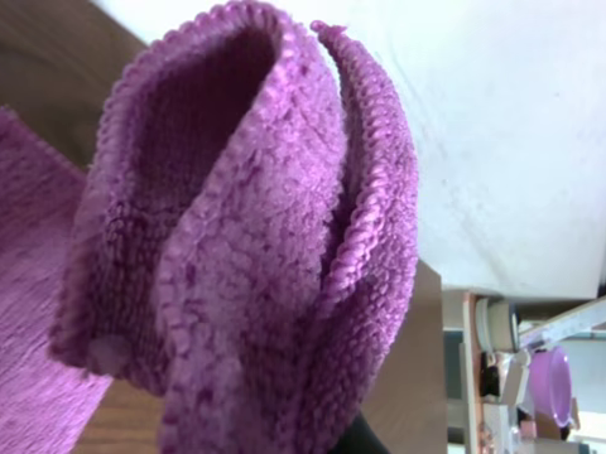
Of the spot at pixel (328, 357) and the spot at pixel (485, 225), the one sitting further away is the spot at pixel (485, 225).
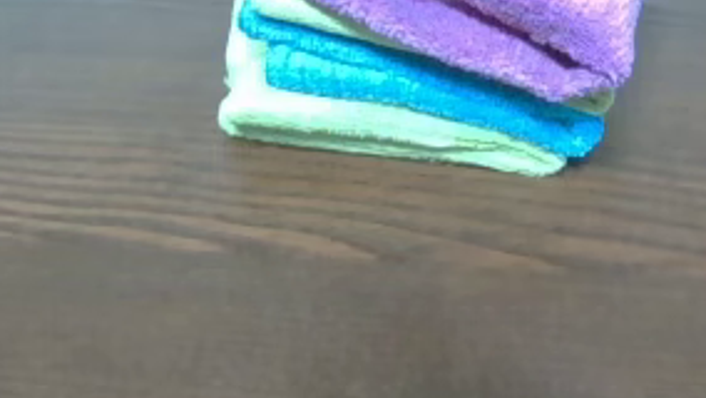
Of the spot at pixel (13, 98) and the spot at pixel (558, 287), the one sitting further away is the spot at pixel (13, 98).
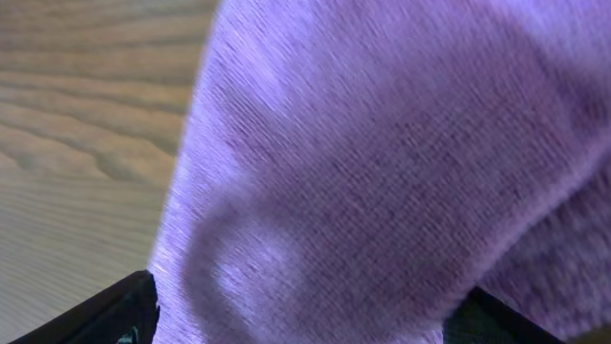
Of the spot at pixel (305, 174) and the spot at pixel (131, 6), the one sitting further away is the spot at pixel (131, 6).
